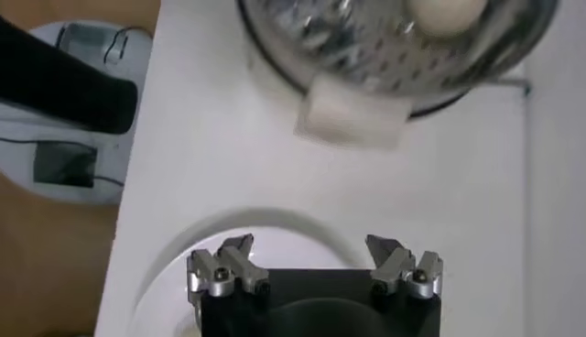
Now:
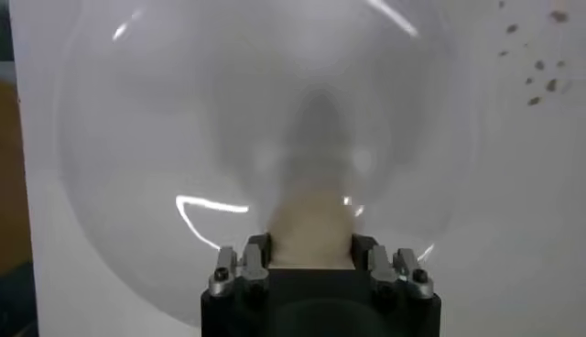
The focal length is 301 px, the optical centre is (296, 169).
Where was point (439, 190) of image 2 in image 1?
out of view
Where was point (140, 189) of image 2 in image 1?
out of view
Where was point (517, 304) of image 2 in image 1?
out of view
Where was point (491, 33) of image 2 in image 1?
hidden
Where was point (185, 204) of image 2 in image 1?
out of view
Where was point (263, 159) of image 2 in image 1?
out of view
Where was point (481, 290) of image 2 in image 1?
out of view
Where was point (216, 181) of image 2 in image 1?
out of view
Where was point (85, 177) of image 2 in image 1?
out of view
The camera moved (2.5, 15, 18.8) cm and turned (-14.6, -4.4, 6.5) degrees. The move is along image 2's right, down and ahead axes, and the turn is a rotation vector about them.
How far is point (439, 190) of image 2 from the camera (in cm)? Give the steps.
In image 1: out of view, so can't triangulate
Depth by eye ≈ 26.4 cm
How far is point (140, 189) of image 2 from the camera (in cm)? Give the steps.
In image 1: out of view, so can't triangulate
Depth by eye ≈ 25.1 cm
